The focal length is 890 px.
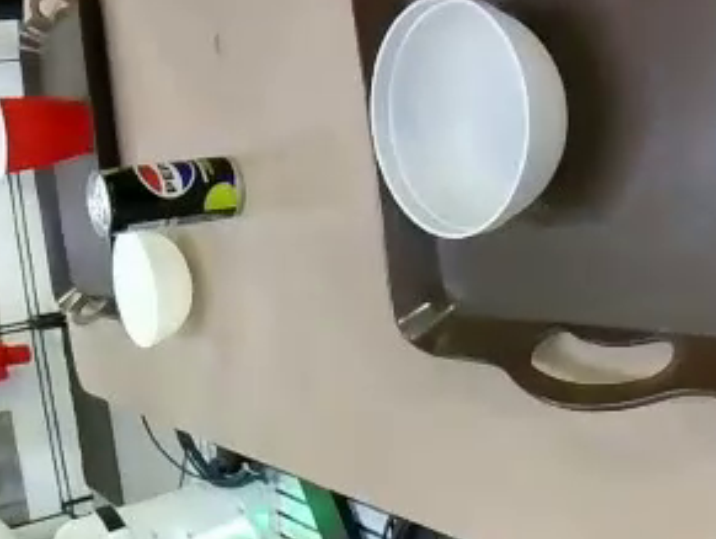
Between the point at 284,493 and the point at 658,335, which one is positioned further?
the point at 284,493

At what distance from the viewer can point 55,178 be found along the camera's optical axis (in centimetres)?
113.5

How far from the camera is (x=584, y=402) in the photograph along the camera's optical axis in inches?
15.22

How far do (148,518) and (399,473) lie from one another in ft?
1.988

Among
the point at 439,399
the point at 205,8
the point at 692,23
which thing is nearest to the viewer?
the point at 692,23

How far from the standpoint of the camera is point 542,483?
47.1 cm

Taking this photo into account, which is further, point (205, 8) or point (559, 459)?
point (205, 8)

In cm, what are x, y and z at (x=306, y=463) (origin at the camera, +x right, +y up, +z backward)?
(-4.0, -15.2, -68.8)

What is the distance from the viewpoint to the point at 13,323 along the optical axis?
427.9 centimetres

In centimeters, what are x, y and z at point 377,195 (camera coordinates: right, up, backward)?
(1.3, 4.7, -56.4)

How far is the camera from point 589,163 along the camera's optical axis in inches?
16.23

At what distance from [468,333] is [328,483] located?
0.766 ft

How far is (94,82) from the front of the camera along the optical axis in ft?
2.999

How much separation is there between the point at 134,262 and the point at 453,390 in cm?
40.4

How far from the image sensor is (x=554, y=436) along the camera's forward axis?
46.0cm

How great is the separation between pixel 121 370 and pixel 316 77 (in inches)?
22.87

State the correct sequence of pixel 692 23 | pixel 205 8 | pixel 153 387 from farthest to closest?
pixel 153 387 > pixel 205 8 > pixel 692 23

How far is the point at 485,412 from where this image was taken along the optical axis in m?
0.505

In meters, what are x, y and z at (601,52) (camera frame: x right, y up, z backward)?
(0.112, 0.100, -0.394)

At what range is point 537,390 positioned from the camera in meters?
0.415

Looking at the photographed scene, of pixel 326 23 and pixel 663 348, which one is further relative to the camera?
pixel 326 23

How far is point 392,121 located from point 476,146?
0.044 metres

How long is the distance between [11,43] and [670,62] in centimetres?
435.0
